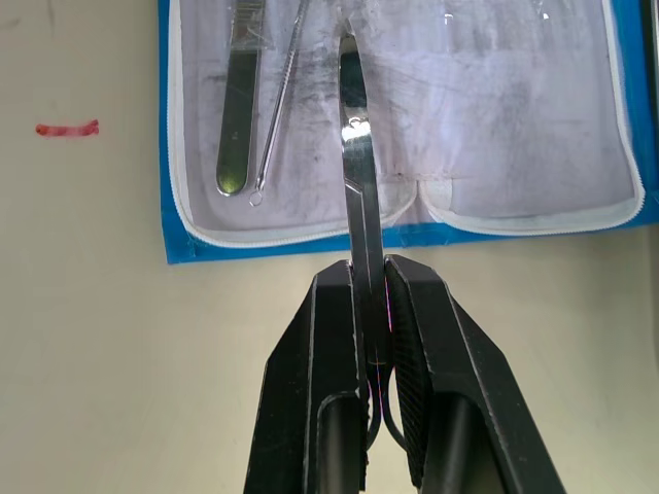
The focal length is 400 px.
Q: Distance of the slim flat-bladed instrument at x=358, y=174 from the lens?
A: Somewhere near 0.104 metres.
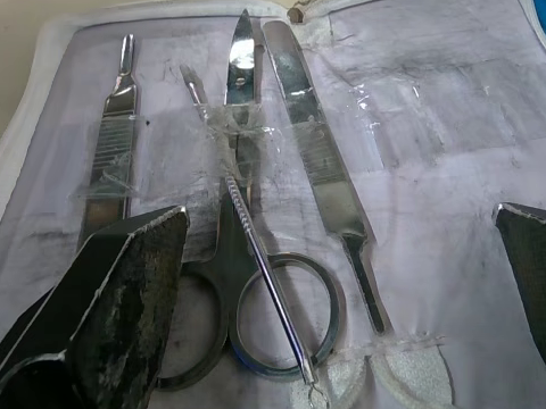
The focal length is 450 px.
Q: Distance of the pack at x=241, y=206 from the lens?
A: Somewhere near 0.110 metres.
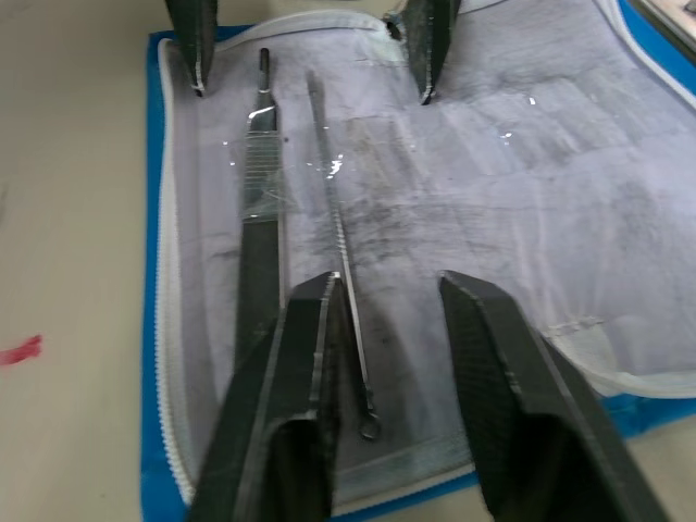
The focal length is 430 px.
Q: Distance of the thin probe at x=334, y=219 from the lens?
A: Somewhere near 0.116 metres.
